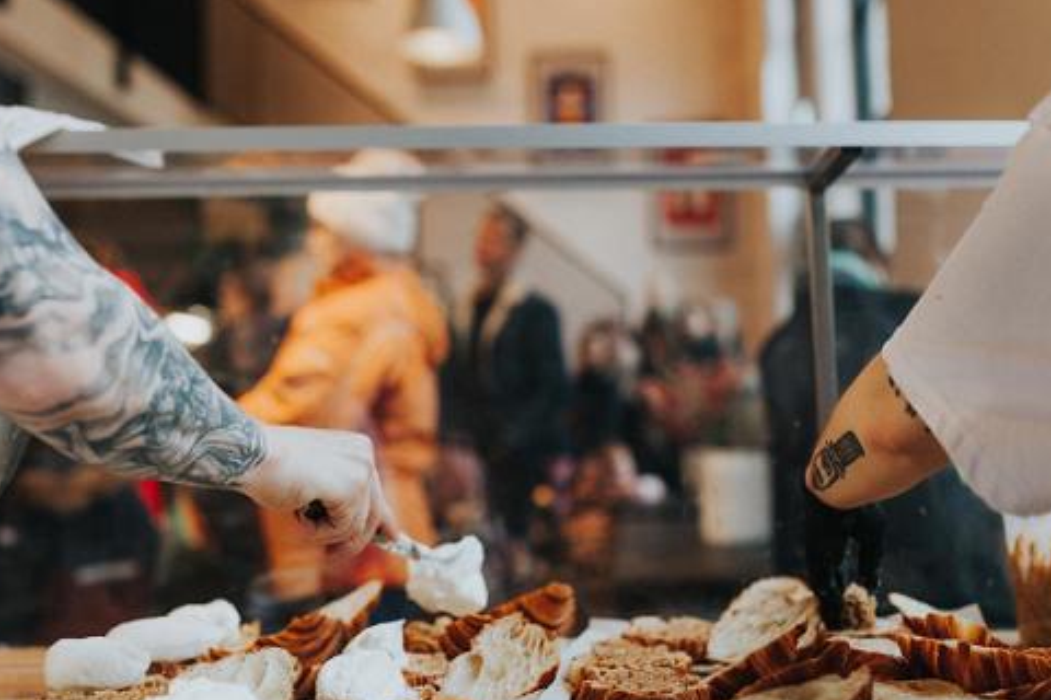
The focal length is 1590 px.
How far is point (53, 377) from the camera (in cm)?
170.5
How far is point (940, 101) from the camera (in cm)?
399.5
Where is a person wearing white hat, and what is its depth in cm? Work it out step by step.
Pixel: (362, 364)
Opposite edges: (344, 587), (375, 149)
Size in pixels = √((375 - 344)² + (587 - 149)²) = 439 px
Actual size ≈ 95.0 cm
Depth = focal length × actual size / size in pixels = 1590 × 95.0 / 439 = 344.1 cm
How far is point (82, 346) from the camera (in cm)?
171.3
